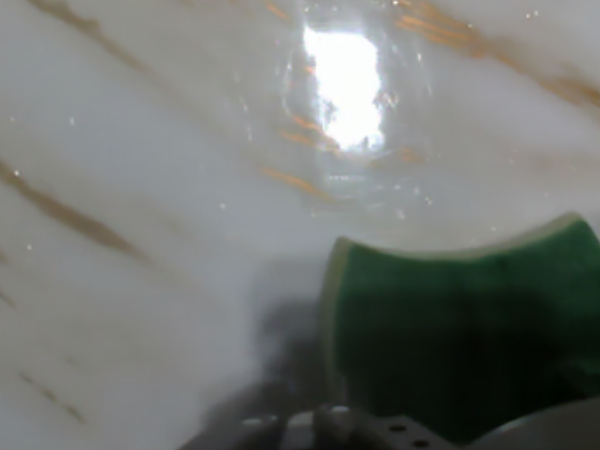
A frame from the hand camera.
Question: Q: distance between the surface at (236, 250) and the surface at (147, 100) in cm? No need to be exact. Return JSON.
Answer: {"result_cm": 6}

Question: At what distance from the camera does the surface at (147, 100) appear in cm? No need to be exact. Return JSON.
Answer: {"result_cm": 29}

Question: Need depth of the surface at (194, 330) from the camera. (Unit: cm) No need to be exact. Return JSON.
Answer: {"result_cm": 29}

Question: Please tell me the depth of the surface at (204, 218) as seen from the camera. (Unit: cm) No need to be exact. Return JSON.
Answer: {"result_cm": 29}

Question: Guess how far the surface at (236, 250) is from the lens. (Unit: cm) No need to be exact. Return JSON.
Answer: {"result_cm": 29}

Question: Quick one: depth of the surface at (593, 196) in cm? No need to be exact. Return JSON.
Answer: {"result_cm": 29}

